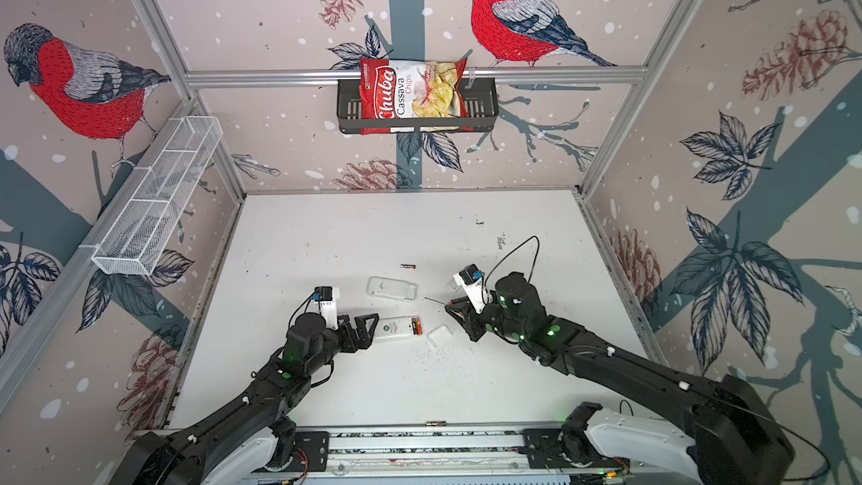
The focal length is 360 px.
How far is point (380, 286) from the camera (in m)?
0.99
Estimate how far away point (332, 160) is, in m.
1.20
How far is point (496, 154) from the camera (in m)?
1.18
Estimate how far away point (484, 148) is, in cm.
116.8
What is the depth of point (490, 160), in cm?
120.0
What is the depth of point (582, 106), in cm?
104.8
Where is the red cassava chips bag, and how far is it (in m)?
(389, 89), 0.883 m
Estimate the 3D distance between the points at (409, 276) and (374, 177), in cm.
39.8
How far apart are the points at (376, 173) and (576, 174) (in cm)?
68.0
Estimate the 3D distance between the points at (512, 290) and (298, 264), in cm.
64.3
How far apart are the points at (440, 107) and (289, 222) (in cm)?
58.7
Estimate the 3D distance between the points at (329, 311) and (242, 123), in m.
0.66
